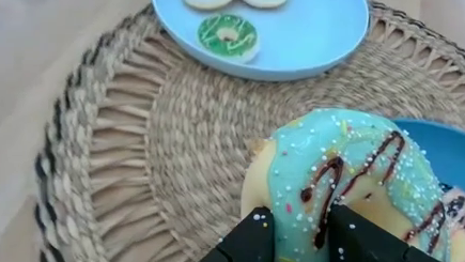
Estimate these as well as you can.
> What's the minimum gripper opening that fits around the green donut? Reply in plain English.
It measures about 1.8 in.
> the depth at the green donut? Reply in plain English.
Maybe 10.4 in.
